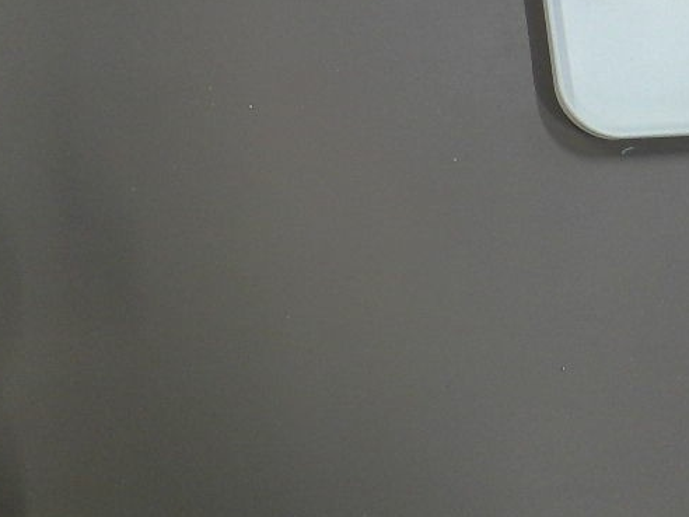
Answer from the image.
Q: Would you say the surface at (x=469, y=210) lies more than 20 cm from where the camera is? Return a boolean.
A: True
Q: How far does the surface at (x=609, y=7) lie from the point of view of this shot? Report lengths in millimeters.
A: 395 mm
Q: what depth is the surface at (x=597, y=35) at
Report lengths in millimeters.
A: 392 mm
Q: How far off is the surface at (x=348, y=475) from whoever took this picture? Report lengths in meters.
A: 0.341 m
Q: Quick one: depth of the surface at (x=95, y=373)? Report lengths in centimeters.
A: 33.1 cm
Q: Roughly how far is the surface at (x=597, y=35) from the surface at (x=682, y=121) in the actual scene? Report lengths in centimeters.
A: 7.1 cm
